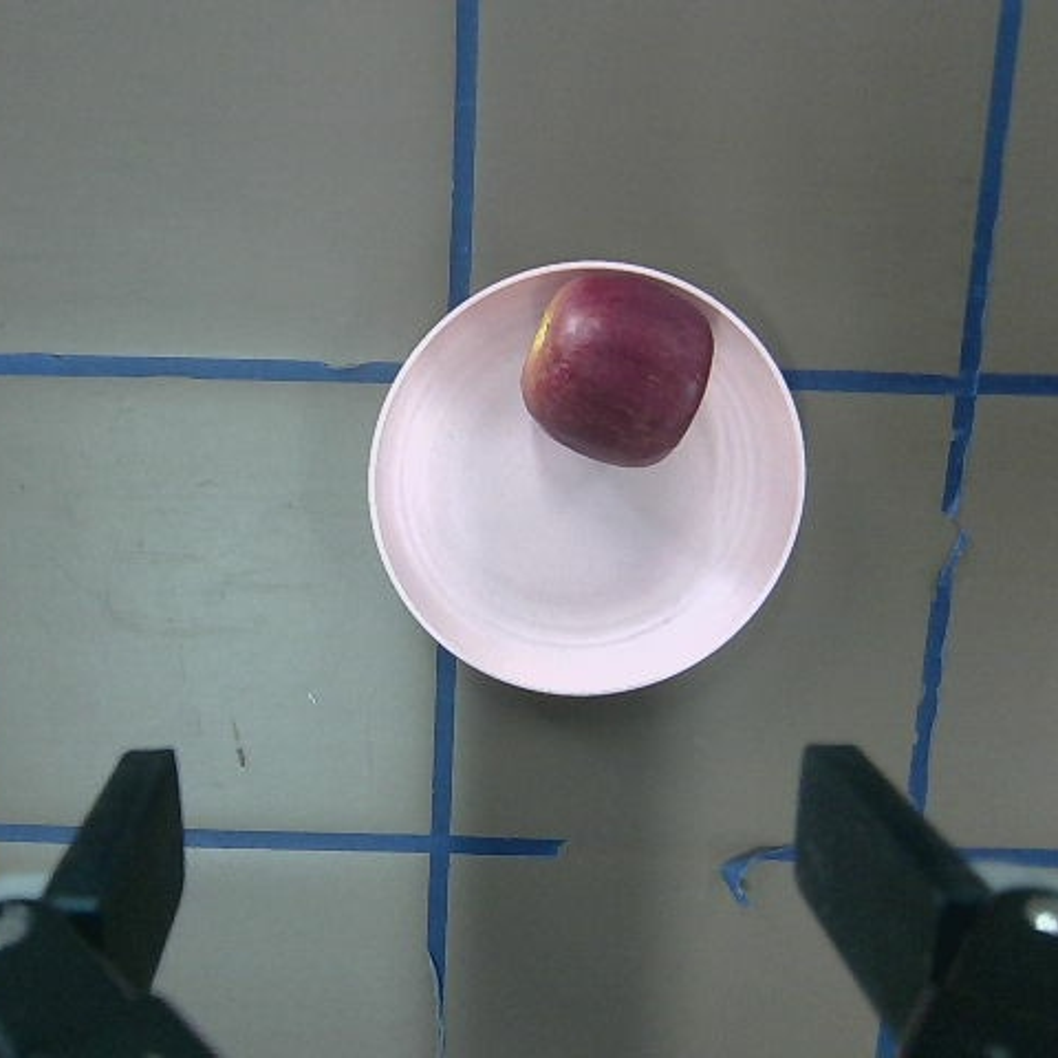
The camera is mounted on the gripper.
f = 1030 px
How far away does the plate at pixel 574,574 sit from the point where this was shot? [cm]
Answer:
~49.5 cm
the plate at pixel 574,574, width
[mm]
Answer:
~196 mm
